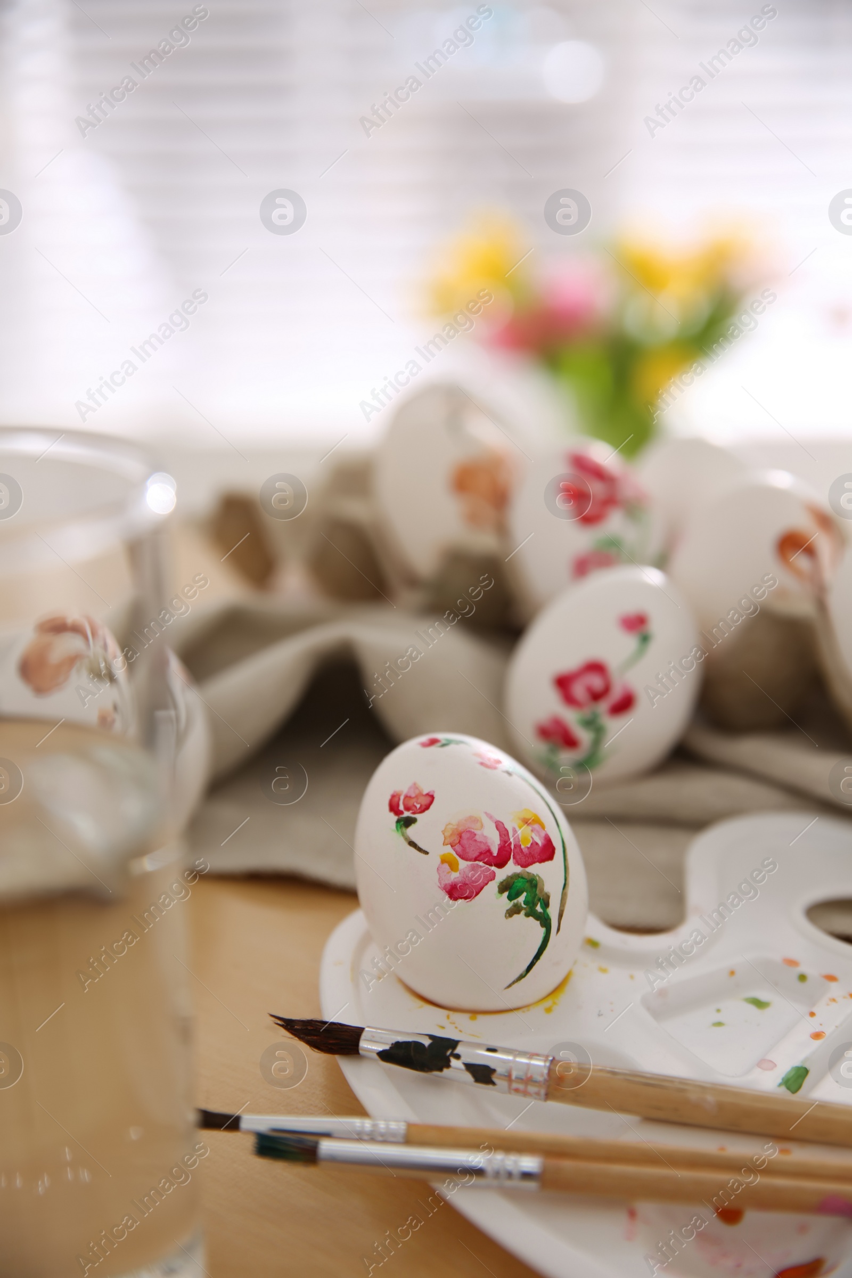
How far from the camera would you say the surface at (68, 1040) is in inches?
9.3 inches
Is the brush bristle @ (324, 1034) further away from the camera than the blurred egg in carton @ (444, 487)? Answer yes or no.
no
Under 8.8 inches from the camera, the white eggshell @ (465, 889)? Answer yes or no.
no
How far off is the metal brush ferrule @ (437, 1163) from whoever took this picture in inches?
10.2 inches
